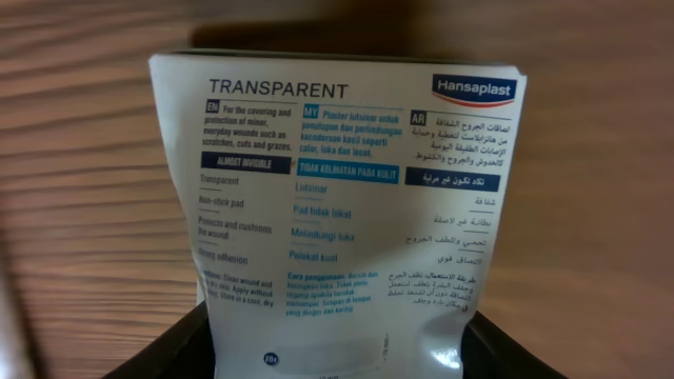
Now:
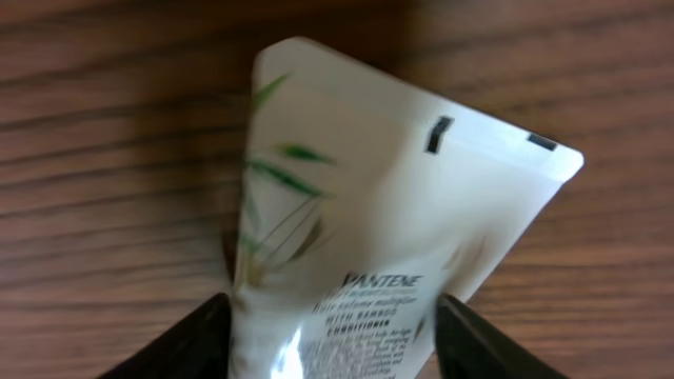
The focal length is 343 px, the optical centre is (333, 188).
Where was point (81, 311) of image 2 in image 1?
[45, 280]
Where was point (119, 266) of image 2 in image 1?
[68, 251]
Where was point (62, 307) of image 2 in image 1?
[32, 277]
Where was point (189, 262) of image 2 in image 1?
[115, 252]
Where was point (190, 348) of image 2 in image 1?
on the gripper
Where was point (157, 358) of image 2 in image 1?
on the gripper
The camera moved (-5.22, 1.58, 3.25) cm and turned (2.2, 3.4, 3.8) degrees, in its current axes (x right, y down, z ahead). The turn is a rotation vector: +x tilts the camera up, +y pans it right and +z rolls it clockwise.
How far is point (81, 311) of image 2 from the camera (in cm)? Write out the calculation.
Match in image 1: (45, 280)
Lens distortion: small
Without the rotation = (45, 280) rotated by (-2.2, -3.4, -3.8) degrees = (12, 321)
Parallax in x = 12 − 81 = -69 px
Pixels from centre = 12 − 333 = -321 px
Depth = (focal length × move right − pixels from centre × move ahead) ÷ parallax = (343 × (-5.22) − (-321) × 3.25) ÷ (-69) = (-1790.46 − (-1043.25)) ÷ (-69) = -747.21 ÷ (-69) = 10.8 cm
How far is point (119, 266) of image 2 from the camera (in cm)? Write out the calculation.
Match in image 1: (68, 251)
Lens distortion: small
Without the rotation = (68, 251) rotated by (-2.2, -3.4, -3.8) degrees = (37, 287)
Parallax in x = 37 − 119 = -82 px
Pixels from centre = 37 − 333 = -296 px
Depth = (focal length × move right − pixels from centre × move ahead) ÷ parallax = (343 × (-5.22) − (-296) × 3.25) ÷ (-82) = (-1790.46 − (-962)) ÷ (-82) = -828.46 ÷ (-82) = 10.1 cm
